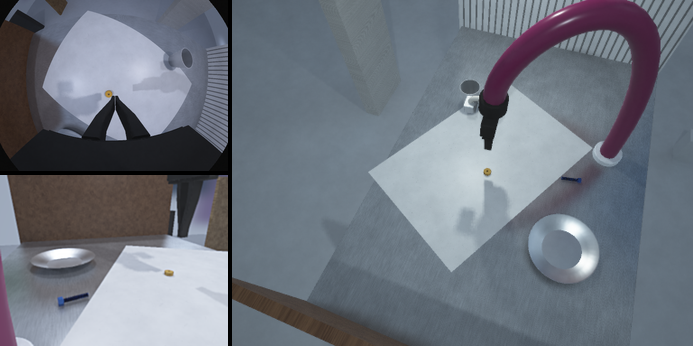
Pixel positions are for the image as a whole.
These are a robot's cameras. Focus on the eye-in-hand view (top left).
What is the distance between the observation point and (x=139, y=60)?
0.26 meters

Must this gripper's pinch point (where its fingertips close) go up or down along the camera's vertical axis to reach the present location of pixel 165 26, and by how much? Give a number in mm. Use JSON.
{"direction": "up", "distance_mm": 304}

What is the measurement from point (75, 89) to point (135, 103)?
22.9 centimetres

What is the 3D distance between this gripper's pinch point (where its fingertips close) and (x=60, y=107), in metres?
0.28

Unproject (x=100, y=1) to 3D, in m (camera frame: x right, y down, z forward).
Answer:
(-0.294, -1.761, 0.973)

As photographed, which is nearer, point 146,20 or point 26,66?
point 146,20

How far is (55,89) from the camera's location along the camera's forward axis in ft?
0.92

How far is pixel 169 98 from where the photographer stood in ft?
0.91

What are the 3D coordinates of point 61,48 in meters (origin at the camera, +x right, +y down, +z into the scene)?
(-0.223, -0.155, 0.258)

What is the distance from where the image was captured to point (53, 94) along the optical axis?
0.28m

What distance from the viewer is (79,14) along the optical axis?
1016 millimetres

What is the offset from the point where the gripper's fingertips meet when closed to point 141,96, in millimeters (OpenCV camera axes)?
(98, 6, 109)

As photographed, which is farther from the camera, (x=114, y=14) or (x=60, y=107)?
(x=60, y=107)

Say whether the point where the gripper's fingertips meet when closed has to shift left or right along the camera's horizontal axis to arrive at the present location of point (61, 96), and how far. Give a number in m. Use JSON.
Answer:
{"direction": "left", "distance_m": 0.222}

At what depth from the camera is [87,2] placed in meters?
0.97

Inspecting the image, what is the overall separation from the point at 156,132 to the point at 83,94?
376 millimetres

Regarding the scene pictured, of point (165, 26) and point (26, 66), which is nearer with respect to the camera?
point (165, 26)

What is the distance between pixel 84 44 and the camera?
0.26m

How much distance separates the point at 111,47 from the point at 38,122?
621mm

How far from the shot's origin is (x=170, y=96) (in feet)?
0.91

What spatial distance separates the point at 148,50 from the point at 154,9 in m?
1.83

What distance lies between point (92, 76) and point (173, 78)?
326mm

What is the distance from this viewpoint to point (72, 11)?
1.00 m

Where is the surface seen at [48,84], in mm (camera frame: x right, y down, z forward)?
(-297, -7, 276)

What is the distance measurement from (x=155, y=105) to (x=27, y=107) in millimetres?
734
